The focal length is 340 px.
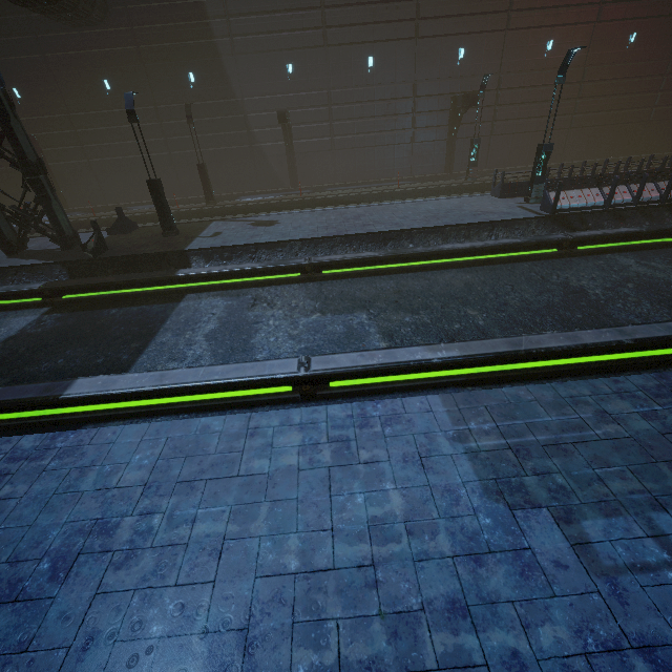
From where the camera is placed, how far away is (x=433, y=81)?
921 inches

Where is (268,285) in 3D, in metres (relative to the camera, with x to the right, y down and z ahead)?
(-2.60, -1.95, 12.89)

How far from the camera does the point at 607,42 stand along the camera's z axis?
22.9m

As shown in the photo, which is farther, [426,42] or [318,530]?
[426,42]

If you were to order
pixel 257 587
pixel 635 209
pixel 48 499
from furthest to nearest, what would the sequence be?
1. pixel 635 209
2. pixel 48 499
3. pixel 257 587

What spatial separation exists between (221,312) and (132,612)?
887 centimetres

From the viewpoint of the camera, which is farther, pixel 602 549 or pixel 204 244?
pixel 204 244

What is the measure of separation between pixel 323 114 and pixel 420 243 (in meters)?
16.1

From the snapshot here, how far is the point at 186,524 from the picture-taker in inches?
160

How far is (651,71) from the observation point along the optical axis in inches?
937

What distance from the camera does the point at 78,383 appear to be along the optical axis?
7242 millimetres

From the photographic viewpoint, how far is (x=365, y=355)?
7.31m

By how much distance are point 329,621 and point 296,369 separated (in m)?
4.46

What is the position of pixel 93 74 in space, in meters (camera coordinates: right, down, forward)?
(-16.02, -17.34, 22.23)

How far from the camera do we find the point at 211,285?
1281cm

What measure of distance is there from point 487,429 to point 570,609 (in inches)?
84.4

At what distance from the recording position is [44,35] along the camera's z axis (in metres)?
21.0

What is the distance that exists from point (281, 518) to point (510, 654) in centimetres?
249

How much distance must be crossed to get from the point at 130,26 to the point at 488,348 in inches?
1144

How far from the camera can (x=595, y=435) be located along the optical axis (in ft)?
15.4

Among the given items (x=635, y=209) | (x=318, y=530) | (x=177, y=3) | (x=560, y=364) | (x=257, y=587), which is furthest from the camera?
(x=177, y=3)

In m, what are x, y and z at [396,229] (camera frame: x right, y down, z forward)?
(2.54, -4.48, 14.12)
